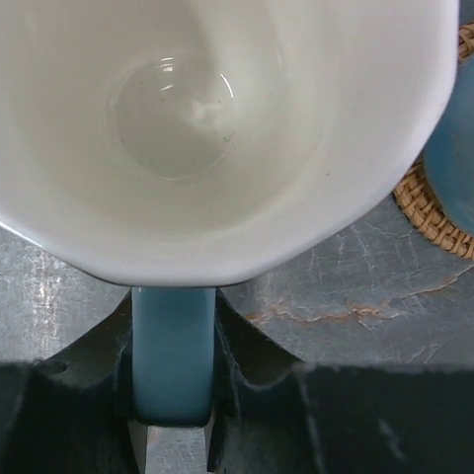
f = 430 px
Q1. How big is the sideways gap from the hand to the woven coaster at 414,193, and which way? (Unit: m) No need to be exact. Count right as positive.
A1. +0.10

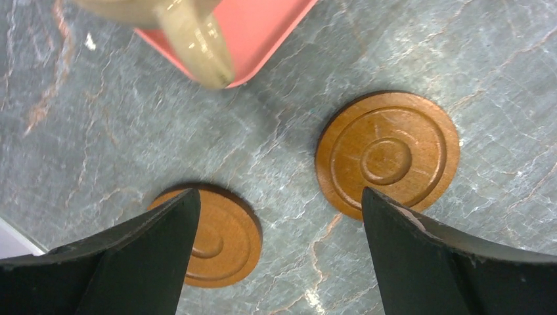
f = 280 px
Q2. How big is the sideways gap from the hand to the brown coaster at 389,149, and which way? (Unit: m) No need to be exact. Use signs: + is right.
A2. +0.09

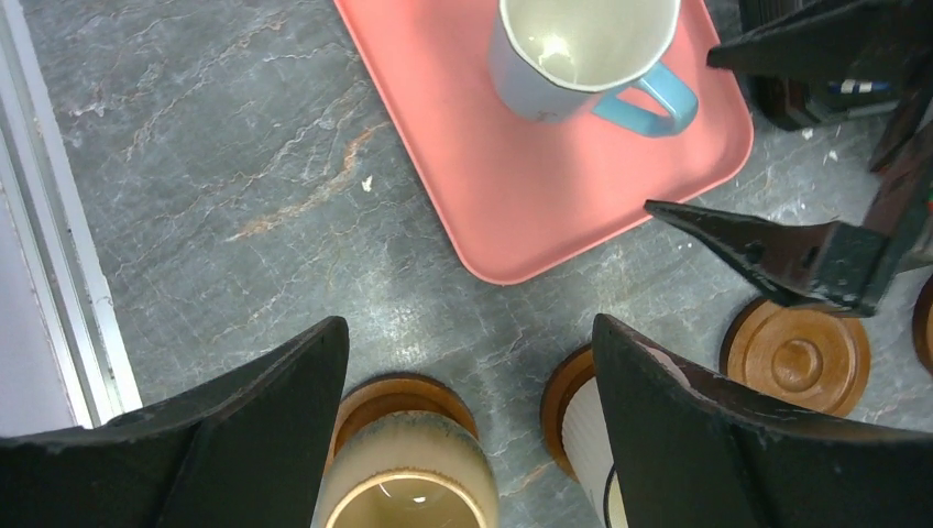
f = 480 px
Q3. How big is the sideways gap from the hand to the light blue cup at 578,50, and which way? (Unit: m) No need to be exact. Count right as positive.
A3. +0.07

